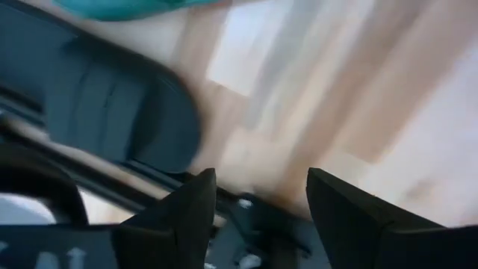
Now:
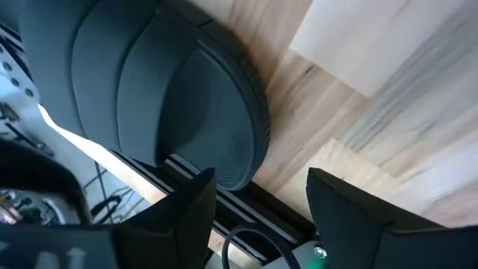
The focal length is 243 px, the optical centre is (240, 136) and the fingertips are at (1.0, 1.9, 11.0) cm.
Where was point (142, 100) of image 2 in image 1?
[120, 116]
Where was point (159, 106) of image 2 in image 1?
[132, 120]
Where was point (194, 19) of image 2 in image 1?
[153, 65]
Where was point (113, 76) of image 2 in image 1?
[104, 102]
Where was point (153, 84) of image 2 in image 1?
[128, 107]
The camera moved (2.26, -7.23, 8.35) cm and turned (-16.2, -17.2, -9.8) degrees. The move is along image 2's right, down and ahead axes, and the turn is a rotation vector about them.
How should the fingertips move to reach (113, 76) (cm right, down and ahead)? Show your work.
Match in image 1: (104, 102)
Lens distortion: small
Without the rotation = (104, 102) rotated by (16.2, 17.2, 9.8) degrees = (194, 18)
Disparity in x = 194 - 113 = 81 px
Pixels from centre = 194 - 240 = -46 px
Depth = (focal length * move right - pixels from centre * move ahead) / disparity = (243 * 2.26 - (-46) * 8.35) / 81 = (549.18 - (-384.1)) / 81 = 933.28 / 81 = 11.5 cm
Right of the camera = (x - centre x) * depth / focal length = (113 - 240) * 11.5 / 243 = -6.0 cm
Down from the camera = (y - centre y) * depth / focal length = (76 - 136) * 11.5 / 243 = -2.8 cm
Offset = (right, down, depth) - fingertips = (-6.0, -2.8, 11.5) - (1.0, 1.9, 11.0) = (-7.0, -4.7, 0.5) cm
Between the fingers? no
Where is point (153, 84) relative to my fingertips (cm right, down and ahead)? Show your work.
Match in image 1: (128, 107)
Lens distortion: small
Without the rotation = (128, 107) rotated by (16.2, 17.2, 9.8) degrees = (215, 25)
Disparity in x = 215 - 153 = 62 px
Pixels from centre = 215 - 240 = -25 px
Depth = (focal length * move right - pixels from centre * move ahead) / disparity = (243 * 2.26 - (-25) * 8.35) / 62 = (549.18 - (-208.75)) / 62 = 757.93 / 62 = 12.2 cm
Right of the camera = (x - centre x) * depth / focal length = (153 - 240) * 12.2 / 243 = -4.4 cm
Down from the camera = (y - centre y) * depth / focal length = (84 - 136) * 12.2 / 243 = -2.6 cm
Offset = (right, down, depth) - fingertips = (-4.4, -2.6, 12.2) - (1.0, 1.9, 11.0) = (-5.4, -4.5, 1.2) cm
Between the fingers? no
